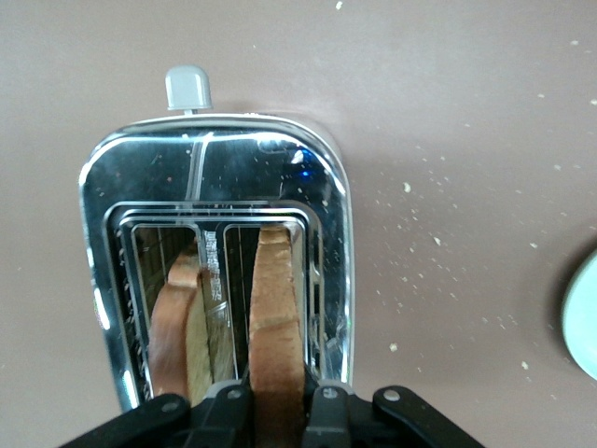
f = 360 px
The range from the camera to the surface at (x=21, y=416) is nineteen inches.
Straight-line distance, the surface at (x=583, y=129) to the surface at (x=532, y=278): six inches.
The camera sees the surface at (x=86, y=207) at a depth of eight inches.
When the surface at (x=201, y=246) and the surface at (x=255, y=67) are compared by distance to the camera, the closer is the surface at (x=201, y=246).
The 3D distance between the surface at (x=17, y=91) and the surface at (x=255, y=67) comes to ten inches.
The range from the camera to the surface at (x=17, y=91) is fourteen inches.
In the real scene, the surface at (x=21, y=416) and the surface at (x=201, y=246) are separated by nineteen inches, point to point.
